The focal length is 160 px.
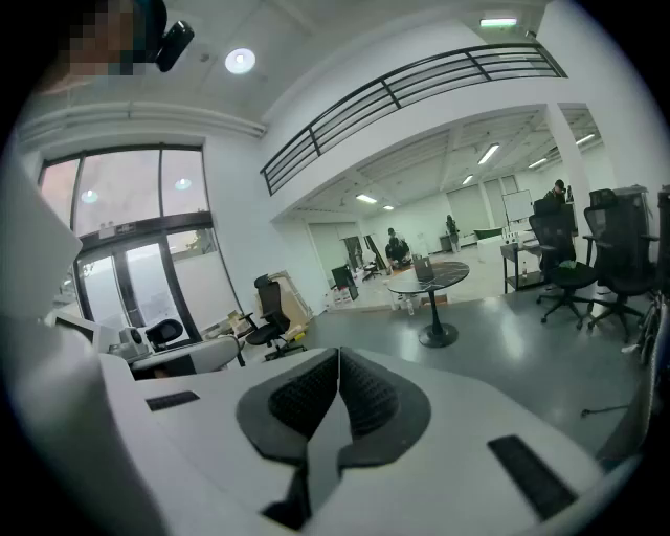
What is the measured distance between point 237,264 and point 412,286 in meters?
3.130

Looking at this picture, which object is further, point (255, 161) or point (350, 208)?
point (350, 208)

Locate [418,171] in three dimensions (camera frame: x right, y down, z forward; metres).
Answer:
(2.249, -2.777, 3.779)

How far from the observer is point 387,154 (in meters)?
2.576

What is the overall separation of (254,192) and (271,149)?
1.241 metres

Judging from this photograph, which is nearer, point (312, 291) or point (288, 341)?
point (288, 341)

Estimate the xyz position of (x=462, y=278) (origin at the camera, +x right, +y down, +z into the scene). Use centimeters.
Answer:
(101.9, 7.9, 111.2)

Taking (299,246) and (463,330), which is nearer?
(463,330)

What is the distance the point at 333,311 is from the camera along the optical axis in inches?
162.37

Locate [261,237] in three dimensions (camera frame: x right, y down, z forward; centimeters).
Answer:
(-176.0, -73.5, 335.7)

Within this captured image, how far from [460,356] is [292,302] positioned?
3064 millimetres

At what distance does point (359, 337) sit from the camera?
2.265m

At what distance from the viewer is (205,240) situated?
265.1 cm

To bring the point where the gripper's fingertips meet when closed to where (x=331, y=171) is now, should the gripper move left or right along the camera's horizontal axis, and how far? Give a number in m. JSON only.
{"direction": "left", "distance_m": 0.116}

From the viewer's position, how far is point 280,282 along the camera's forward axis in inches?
132.92

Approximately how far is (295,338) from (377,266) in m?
5.888

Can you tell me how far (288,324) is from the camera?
7.232ft

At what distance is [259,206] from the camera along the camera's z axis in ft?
11.135

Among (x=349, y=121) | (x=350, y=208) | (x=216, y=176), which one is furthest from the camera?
(x=350, y=208)

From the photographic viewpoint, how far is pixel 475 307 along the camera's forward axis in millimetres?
1802

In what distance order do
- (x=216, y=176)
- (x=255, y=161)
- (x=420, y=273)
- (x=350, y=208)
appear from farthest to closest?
(x=350, y=208), (x=255, y=161), (x=216, y=176), (x=420, y=273)

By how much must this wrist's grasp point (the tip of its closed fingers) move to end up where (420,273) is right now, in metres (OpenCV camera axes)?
(0.831, -0.009, 1.387)

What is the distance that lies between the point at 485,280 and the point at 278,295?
4.206m

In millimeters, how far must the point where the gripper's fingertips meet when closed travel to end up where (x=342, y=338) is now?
2494

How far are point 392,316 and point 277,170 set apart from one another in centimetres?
397.6

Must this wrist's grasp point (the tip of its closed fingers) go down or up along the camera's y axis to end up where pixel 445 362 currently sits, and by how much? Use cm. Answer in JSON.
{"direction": "down", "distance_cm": 84.6}

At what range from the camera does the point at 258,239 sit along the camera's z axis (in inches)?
129.75
